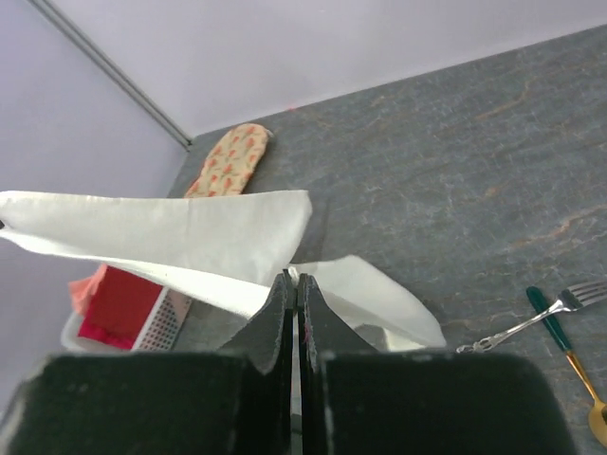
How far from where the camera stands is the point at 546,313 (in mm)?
444

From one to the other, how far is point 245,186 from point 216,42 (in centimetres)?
34.5

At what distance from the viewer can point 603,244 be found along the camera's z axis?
464mm

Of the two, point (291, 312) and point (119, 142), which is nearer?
point (291, 312)

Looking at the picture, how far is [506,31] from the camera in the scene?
27.40 inches

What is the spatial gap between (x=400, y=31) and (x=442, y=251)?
470mm

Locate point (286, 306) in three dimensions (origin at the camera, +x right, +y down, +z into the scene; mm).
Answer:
(-4, 22, 106)

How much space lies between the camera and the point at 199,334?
2.367ft

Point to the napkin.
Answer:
[238, 238]

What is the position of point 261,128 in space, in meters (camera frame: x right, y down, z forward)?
(-0.101, -0.250, 0.923)

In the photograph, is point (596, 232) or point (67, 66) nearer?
point (596, 232)

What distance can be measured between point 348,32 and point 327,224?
411mm

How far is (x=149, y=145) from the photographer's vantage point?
110.8 cm

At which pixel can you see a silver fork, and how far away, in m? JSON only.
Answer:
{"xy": [531, 323], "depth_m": 0.454}

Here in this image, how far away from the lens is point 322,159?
81.1 cm

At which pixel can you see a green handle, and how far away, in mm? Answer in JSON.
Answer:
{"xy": [552, 321], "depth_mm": 439}

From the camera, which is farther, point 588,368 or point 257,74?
point 257,74

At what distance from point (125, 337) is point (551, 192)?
0.78 metres

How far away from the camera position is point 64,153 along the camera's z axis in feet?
2.97

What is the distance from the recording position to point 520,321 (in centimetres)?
46.5
